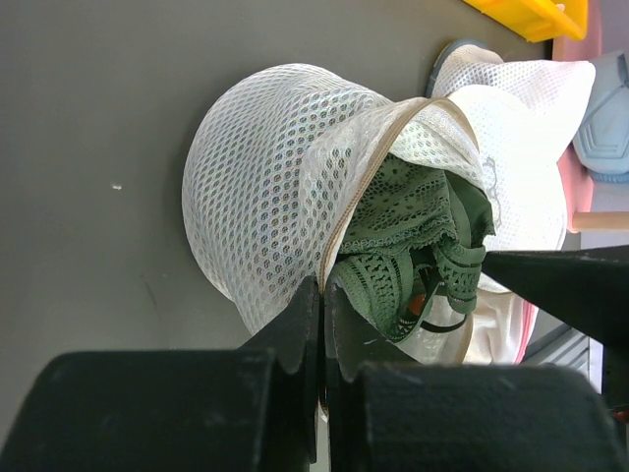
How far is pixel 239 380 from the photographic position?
0.109ft

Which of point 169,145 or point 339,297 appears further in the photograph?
point 169,145

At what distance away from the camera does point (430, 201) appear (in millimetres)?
173

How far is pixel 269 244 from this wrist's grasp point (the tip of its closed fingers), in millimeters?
27

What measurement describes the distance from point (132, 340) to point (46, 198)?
8.2 centimetres

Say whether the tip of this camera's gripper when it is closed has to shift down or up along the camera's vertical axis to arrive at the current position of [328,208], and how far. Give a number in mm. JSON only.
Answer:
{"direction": "up", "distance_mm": 29}

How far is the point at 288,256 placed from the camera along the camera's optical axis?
14.9cm

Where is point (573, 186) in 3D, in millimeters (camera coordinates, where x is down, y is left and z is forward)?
(-76, -383, 572)

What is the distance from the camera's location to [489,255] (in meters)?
0.20

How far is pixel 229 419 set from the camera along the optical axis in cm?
3.1

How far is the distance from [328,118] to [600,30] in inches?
28.60

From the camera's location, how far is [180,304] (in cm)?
21.7

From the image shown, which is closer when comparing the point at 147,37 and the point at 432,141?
the point at 432,141

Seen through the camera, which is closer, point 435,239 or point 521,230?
point 435,239

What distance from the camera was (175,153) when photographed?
0.696 ft

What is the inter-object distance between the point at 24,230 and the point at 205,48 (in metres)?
0.14

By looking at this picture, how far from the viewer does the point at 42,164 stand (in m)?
0.17

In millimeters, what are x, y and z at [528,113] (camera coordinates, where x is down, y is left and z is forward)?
(-104, -176, 320)

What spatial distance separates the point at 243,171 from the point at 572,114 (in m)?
0.32

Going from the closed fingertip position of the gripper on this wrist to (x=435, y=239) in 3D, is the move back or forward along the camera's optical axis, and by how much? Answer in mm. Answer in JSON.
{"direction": "forward", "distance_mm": 19}

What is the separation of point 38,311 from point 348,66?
256 mm

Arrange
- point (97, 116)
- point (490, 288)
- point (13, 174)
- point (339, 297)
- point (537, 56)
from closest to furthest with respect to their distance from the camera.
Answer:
point (339, 297) → point (13, 174) → point (97, 116) → point (490, 288) → point (537, 56)

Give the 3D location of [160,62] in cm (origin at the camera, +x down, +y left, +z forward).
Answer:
(-9.3, 8.5, 20.4)

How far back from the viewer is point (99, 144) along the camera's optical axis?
18.7cm

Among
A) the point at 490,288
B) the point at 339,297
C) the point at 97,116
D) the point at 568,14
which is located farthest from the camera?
the point at 568,14

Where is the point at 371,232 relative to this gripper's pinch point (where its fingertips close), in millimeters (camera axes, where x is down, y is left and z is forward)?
(-21, -21, 12)

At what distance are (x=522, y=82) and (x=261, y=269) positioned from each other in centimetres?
30.8
